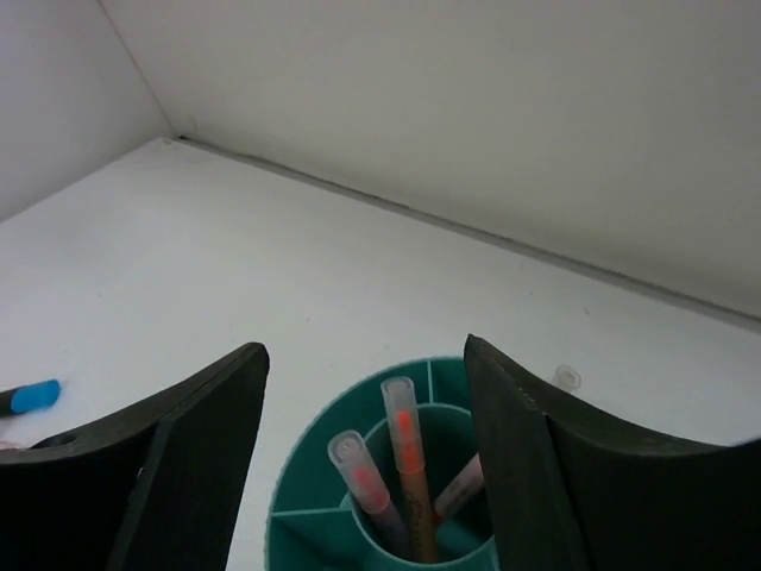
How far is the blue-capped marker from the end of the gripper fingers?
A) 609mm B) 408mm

B

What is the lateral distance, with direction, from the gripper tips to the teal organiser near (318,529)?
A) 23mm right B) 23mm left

B

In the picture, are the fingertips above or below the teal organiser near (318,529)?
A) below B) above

B

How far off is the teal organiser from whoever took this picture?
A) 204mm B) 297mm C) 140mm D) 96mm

A

